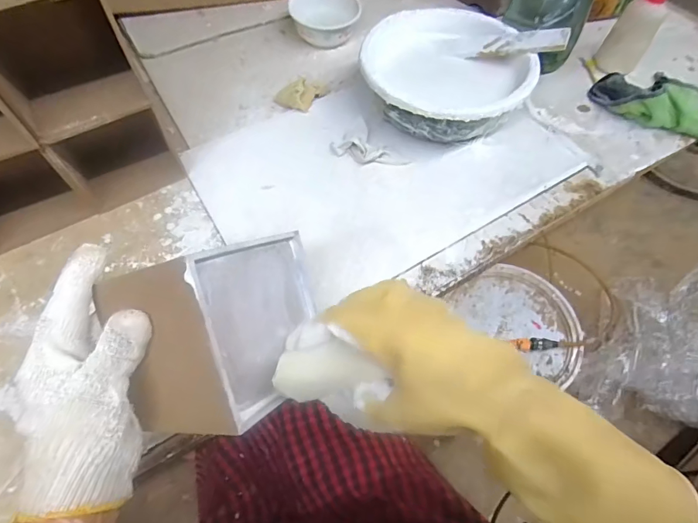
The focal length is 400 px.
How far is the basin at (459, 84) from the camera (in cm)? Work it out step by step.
Endpoints: (362, 74), (539, 74)
Real span: about 23.9 cm
Apparent span = 539 - 362 = 177 px
Distance from the camera = focal length * real span / apparent span = 400 * 23.9 / 177 = 54.0 cm
